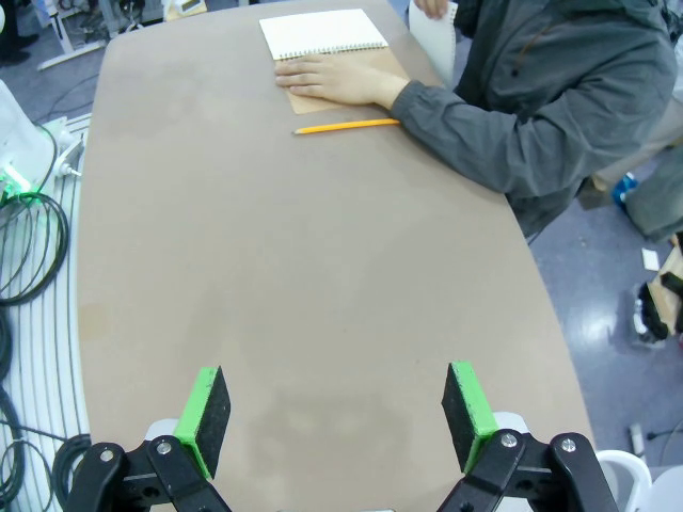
Question: From the point at 239,170, how far is the point at 120,16 in centimetres? Just the number.
Answer: 207.7

Question: The point at 632,227 and the point at 413,95: distance in centimetres? Just the number.
Answer: 186.9

Question: Could you estimate how far the point at 413,95 is from the camera in centimetres? Just the number.
Answer: 49.4

Question: distance camera the point at 120,16
(Unit: centimetres) Just the number.
Answer: 163.0

Question: Quick one: depth of the point at 95,400 in centimetres? Just the number.
Answer: 36.3

Question: Report the depth value at the point at 243,130. (Unit: centimetres) Just the number.
Answer: 51.9

Question: Tell me the distance between the camera and the point at 632,227. (Unit: centimetres) Just the number.
Answer: 166.0

Question: Camera-to-point at 536,336 range in centimetres? Just the number.
Answer: 44.6

